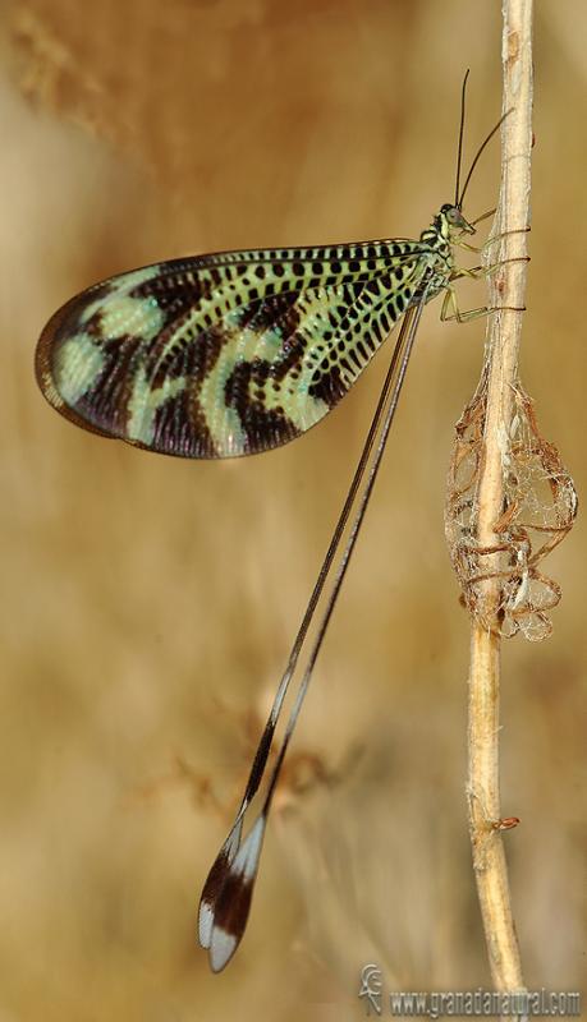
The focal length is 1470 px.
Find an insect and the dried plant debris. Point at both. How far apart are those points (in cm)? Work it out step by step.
Insect: pixel (253, 399), depth: about 10.5 cm
Dried plant debris: pixel (514, 525), depth: about 10.0 cm
Difference in the image plane: about 2.0 cm
Depth difference = 10.5 - 10.0 = 0.5 cm
Total distance = sqrt(difference in the image plane^2 + depth difference^2) = sqrt(2.0^2 + 0.5^2) = 2.1 cm
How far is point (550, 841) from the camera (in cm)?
13.6
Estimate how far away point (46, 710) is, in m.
0.13
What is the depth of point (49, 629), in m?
0.13
